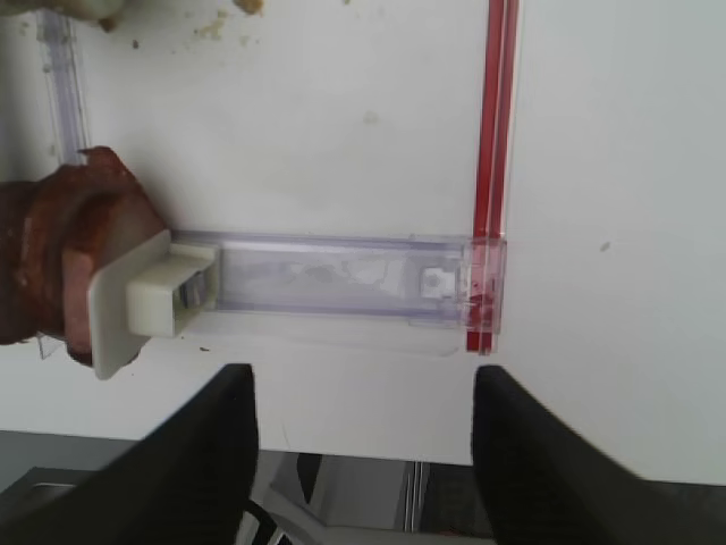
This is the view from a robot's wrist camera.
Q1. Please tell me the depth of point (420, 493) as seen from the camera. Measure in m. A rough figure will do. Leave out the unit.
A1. 0.71

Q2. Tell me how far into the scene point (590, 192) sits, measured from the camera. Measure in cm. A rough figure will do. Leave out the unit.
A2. 21

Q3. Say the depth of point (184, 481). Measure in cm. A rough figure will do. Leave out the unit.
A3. 8

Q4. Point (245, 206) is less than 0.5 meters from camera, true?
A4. Yep

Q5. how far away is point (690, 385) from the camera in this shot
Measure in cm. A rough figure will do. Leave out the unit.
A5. 22

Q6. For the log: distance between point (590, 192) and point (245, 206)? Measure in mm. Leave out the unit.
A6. 132

